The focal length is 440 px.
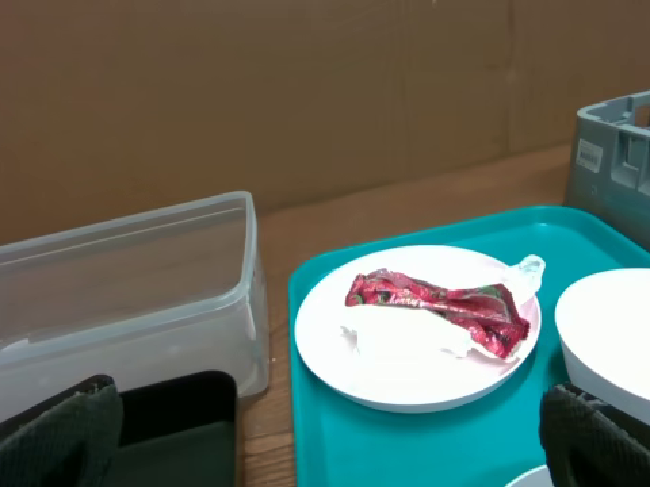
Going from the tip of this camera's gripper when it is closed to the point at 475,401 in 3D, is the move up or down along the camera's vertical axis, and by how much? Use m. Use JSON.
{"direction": "down", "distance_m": 0.069}

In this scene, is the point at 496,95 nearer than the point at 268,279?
No

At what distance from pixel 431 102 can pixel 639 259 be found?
0.32 metres

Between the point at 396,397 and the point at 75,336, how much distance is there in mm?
208

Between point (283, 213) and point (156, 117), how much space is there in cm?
19.9

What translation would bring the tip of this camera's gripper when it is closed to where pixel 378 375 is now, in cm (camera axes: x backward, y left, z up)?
(-21.7, -3.7, -6.0)

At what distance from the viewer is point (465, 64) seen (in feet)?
1.83

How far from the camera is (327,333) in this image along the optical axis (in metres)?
0.36

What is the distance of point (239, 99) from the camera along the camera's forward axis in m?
0.54

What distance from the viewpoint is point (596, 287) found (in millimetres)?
284

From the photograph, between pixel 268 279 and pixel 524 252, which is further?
pixel 268 279

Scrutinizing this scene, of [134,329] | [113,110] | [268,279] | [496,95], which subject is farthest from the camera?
[496,95]

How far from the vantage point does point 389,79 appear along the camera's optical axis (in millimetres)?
554

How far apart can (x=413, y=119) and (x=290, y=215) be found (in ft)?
0.68

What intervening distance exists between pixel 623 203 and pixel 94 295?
52.0 cm

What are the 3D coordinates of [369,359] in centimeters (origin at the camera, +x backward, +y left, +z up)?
(-32.4, -3.3, -8.5)

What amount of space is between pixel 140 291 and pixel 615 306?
16.45 inches

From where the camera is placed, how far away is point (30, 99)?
0.52m

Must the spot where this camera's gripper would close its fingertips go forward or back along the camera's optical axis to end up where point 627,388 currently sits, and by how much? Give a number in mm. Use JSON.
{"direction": "forward", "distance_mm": 116}

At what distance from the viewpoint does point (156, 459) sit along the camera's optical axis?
0.961 ft

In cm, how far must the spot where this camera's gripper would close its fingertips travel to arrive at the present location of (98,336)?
22.7

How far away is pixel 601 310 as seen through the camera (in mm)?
278

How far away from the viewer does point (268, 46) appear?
520mm

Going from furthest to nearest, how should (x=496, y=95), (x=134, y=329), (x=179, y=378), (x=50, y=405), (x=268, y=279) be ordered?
(x=496, y=95) → (x=268, y=279) → (x=179, y=378) → (x=134, y=329) → (x=50, y=405)

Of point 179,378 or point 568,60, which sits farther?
point 568,60

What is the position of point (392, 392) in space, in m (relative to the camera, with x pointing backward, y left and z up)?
(-0.292, -0.045, -0.100)

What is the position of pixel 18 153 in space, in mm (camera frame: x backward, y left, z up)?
(-543, 377, 111)
